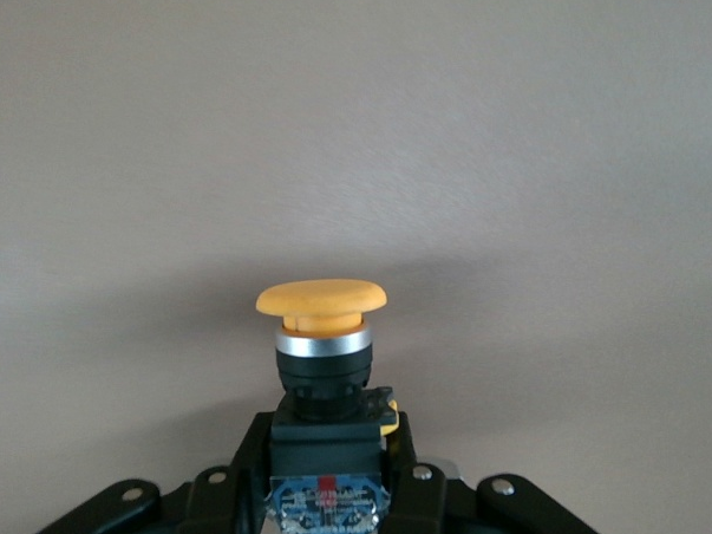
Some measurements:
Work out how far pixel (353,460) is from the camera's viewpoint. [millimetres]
129

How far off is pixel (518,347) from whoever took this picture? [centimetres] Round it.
19

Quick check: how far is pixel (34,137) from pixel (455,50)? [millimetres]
167

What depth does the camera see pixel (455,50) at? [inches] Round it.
7

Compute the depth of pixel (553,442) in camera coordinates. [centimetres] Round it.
19

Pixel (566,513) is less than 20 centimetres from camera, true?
yes

